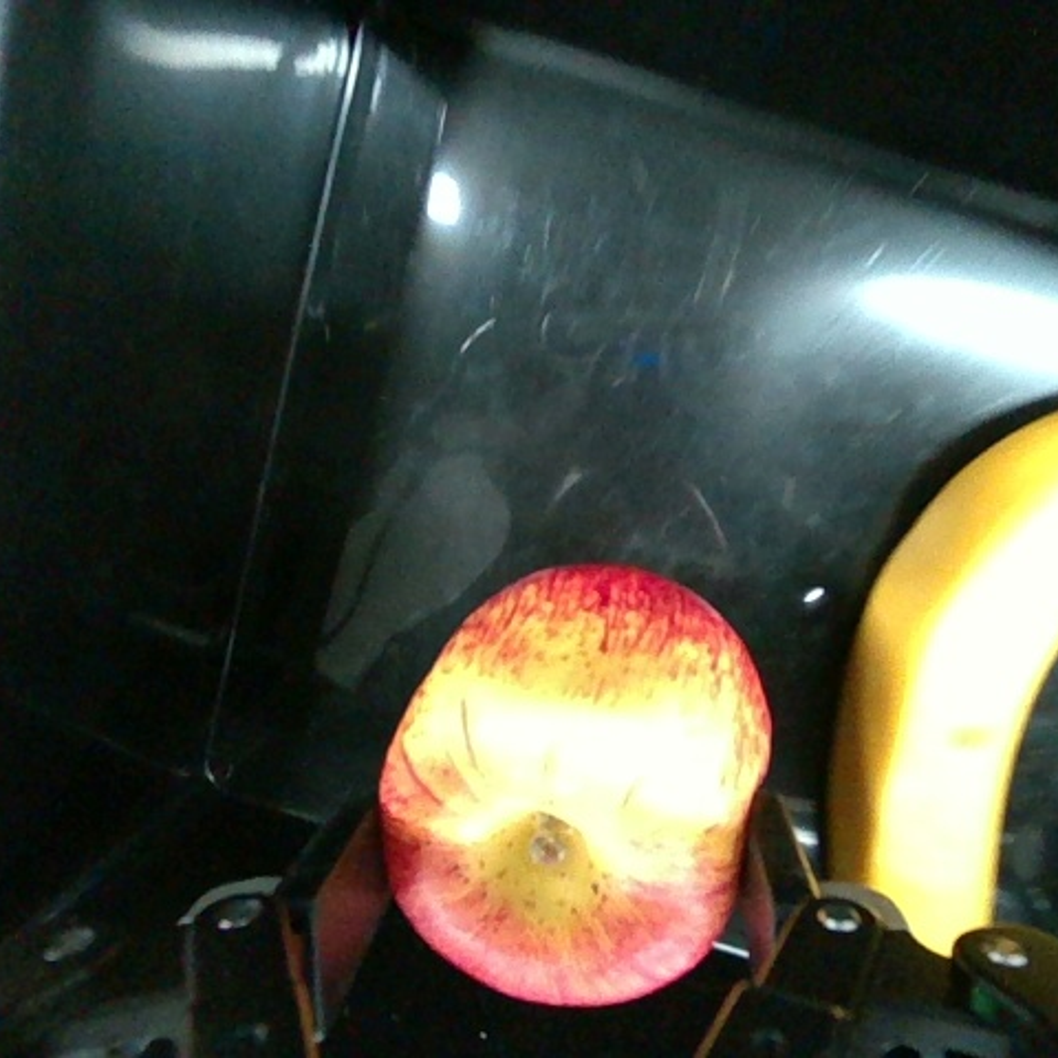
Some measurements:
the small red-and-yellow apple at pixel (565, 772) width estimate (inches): 2.4
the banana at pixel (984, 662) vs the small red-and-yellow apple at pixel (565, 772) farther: banana
